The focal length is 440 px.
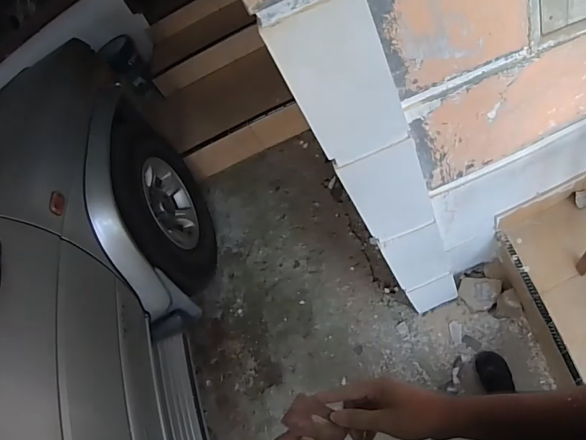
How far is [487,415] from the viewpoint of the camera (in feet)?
1.256

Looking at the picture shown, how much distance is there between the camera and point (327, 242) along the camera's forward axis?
186.1cm

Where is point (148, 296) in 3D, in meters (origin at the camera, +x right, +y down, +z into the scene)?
(-0.488, 0.259, 1.413)

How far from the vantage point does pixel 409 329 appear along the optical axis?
1.553 metres

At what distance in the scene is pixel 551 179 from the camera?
117.1 centimetres

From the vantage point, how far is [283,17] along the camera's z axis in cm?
58.3

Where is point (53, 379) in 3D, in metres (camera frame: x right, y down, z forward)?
(-0.563, 0.373, 0.860)

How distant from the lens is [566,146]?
1.065 m

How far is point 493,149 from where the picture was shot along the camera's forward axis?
1.002m

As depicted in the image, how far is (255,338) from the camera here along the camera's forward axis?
1783mm

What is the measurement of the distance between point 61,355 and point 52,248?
29.0 cm

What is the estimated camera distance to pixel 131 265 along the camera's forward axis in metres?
1.342

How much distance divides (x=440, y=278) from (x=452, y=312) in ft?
0.854

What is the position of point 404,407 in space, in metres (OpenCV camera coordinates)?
(0.108, 0.196, 0.416)
